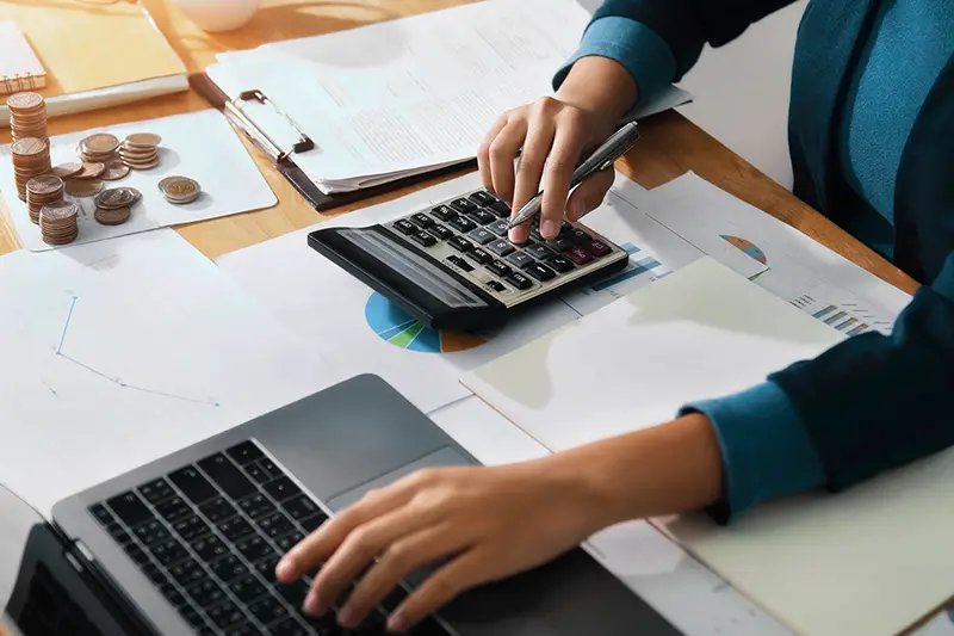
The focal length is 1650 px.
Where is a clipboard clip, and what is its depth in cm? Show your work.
Location: (262, 134)
Opposite edges: (233, 99), (304, 152)
Apparent size = sqrt((304 - 233)^2 + (152 - 99)^2) = 89 px
Physical size: about 5.8 cm
Distance from the camera = focal length * physical size / apparent size = 1650 * 5.8 / 89 = 107.5 cm
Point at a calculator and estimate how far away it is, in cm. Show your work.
Location: (468, 261)
Opposite edges: (310, 245), (625, 266)
Apparent size = sqrt((625 - 310)^2 + (266 - 245)^2) = 316 px
Physical size: about 18.1 cm
Distance from the camera = focal length * physical size / apparent size = 1650 * 18.1 / 316 = 94.5 cm
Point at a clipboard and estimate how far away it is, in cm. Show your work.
Location: (296, 147)
Opposite edges: (189, 82), (475, 166)
Apparent size = sqrt((475 - 189)^2 + (166 - 82)^2) = 298 px
Physical size: about 19.4 cm
Distance from the camera = focal length * physical size / apparent size = 1650 * 19.4 / 298 = 107.4 cm
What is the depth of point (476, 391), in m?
0.888
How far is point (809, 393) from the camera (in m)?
0.832
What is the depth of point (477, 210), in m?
0.992
